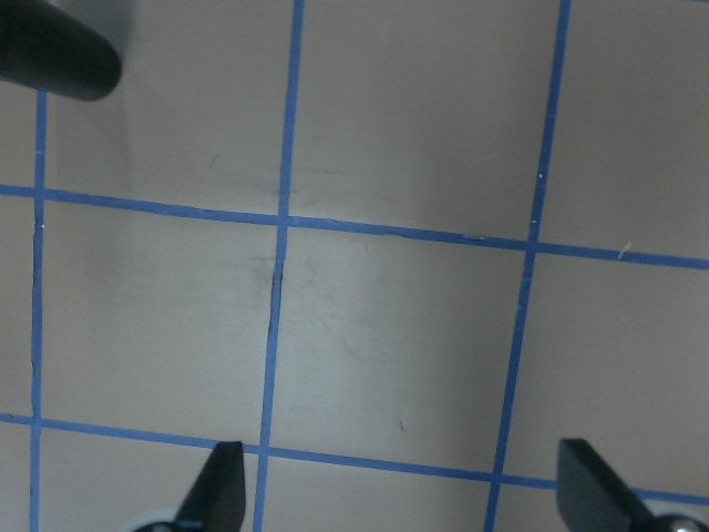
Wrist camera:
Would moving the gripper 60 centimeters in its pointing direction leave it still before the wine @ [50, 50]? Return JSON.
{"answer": false}
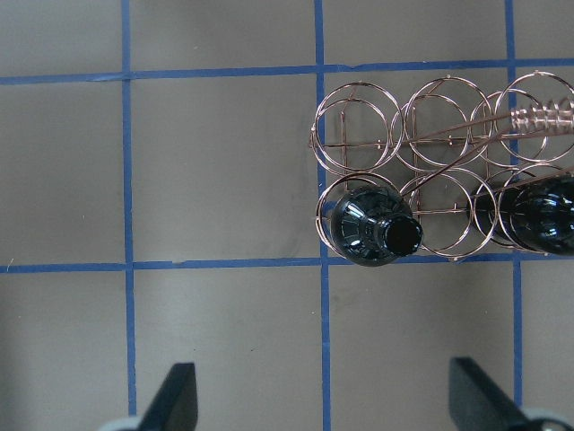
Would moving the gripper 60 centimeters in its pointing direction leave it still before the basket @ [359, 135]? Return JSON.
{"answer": false}
